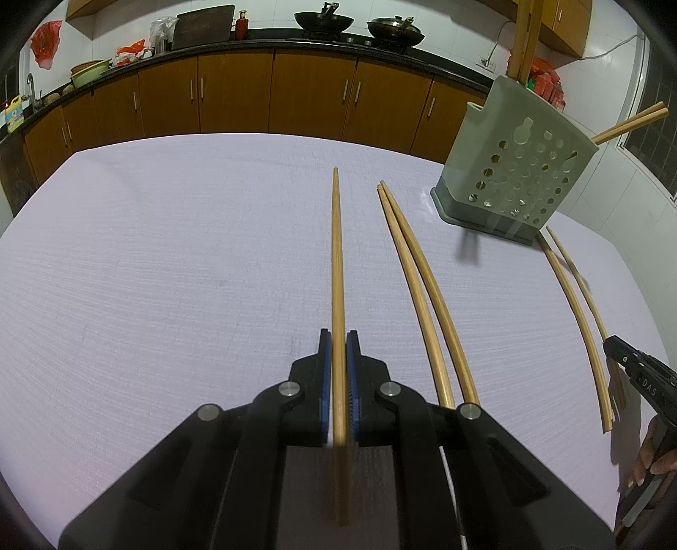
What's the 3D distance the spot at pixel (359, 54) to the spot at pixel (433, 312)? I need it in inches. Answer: about 49.4 in
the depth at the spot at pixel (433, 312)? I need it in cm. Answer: about 15.8 cm
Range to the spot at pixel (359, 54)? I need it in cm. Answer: about 86.5 cm
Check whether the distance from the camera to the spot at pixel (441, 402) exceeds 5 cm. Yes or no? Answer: yes
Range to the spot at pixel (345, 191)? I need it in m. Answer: about 0.227 m
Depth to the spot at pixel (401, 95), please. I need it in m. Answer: about 1.030 m
